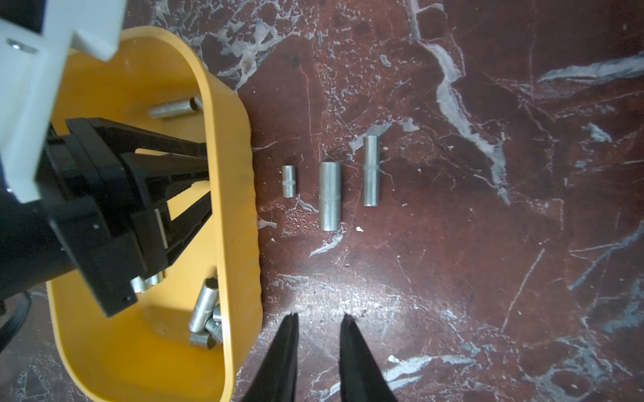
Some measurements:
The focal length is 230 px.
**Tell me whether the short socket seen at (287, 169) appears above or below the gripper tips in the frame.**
above

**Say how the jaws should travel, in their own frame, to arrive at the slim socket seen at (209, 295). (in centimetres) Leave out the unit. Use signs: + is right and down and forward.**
(-10, 7, 8)

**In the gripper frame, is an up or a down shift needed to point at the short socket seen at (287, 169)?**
up

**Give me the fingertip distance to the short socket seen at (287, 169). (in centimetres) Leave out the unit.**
11

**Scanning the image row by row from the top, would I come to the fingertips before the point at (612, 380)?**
yes

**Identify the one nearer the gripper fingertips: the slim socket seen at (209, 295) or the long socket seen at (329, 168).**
long socket

